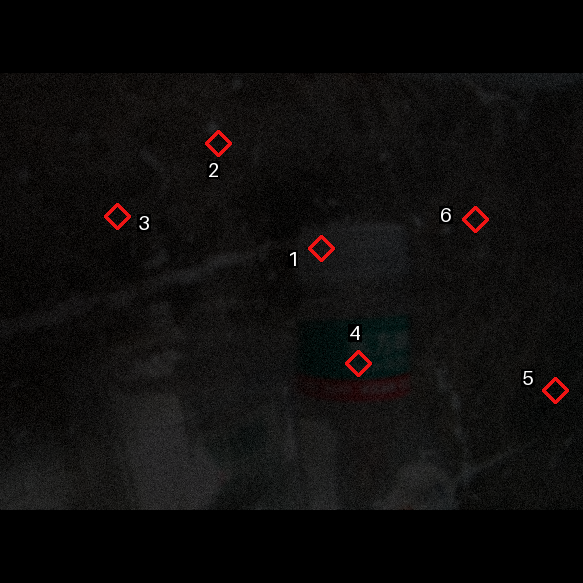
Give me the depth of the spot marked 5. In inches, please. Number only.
15.5

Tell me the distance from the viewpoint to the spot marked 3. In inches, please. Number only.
5.4

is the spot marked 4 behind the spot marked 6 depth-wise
no

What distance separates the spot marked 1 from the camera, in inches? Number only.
6.3

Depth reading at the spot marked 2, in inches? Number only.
6.5

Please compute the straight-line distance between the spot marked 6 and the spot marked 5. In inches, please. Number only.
7.1

